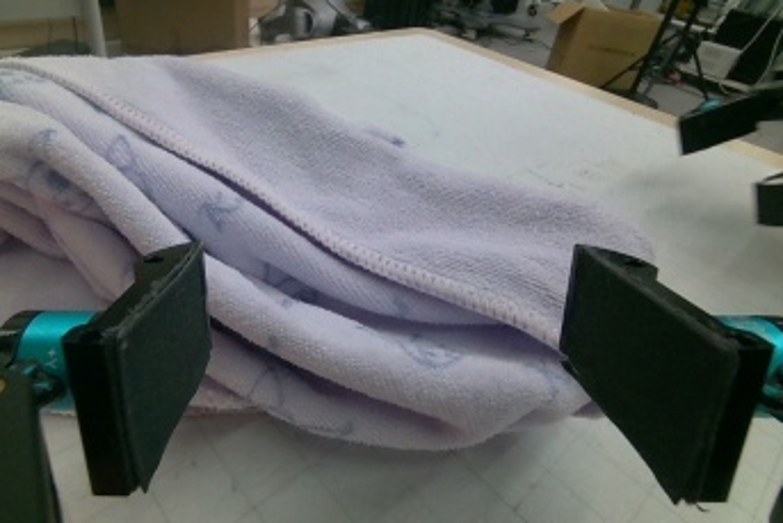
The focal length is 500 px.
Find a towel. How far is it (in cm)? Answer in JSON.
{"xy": [69, 163], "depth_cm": 12.2}
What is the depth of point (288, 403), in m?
0.14
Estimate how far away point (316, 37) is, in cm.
236.6
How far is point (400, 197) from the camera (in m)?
0.17
